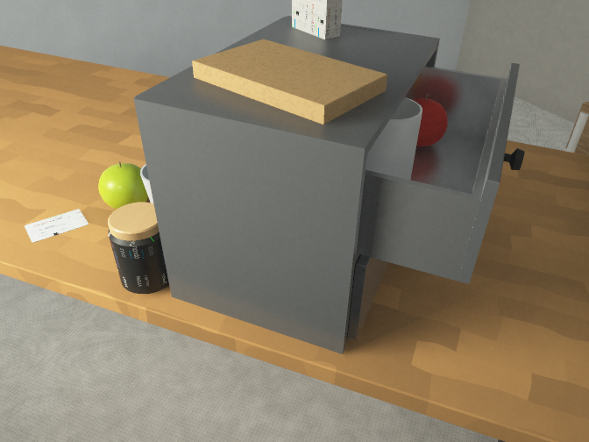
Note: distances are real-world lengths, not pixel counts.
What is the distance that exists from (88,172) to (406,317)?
0.666 metres

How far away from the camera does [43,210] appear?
2.848ft

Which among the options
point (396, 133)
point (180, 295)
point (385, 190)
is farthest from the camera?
point (180, 295)

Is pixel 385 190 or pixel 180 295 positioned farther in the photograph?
pixel 180 295

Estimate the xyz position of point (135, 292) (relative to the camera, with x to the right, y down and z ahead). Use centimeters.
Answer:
(-22.1, 10.0, 69.8)

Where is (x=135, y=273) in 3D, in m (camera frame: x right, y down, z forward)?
(-0.214, 0.070, 0.675)

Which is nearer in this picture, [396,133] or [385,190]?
[385,190]

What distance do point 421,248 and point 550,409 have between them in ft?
0.849

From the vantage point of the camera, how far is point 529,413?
1.814ft

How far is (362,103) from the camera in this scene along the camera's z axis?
53.0 cm

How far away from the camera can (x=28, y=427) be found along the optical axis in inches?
60.99

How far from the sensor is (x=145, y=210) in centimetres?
67.7

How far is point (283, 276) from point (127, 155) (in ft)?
1.916

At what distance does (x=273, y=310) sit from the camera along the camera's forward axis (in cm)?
62.8

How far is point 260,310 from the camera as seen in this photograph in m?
0.639

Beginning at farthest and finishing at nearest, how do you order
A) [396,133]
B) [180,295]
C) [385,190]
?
[180,295]
[396,133]
[385,190]

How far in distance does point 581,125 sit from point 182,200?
1.458 m

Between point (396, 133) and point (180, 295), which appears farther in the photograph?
point (180, 295)

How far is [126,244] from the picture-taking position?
0.648 metres

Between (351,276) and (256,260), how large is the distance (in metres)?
0.119

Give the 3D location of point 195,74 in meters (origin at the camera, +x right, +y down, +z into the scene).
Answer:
(-0.115, -0.170, 0.577)

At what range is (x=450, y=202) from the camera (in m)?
0.463

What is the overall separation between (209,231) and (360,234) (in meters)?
0.185
